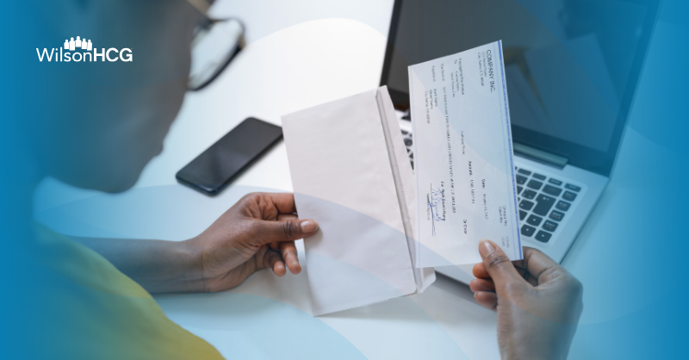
What's the depth of the smartphone in this frame? Tell me briefly.
71.4 cm, roughly.
Assess if the white envelope is at a larger distance from the camera than the paper check located at <462, 157>. Yes or no?
yes
Does the gap between the lens and the surface at <536, 302> exceed 90 cm? Yes or no?
no
Tell me how far into the scene the laptop keyboard located at <533, 199> sits, measured from the camera. Answer in a sentence.
The laptop keyboard located at <533, 199> sits about 57.5 cm away.
For this image, is the surface at <367, 187> less than 34 cm away from the camera? Yes or no?
no
Depth to the surface at <404, 182>, please. Tell me briefly.
Estimated at 52.3 cm.
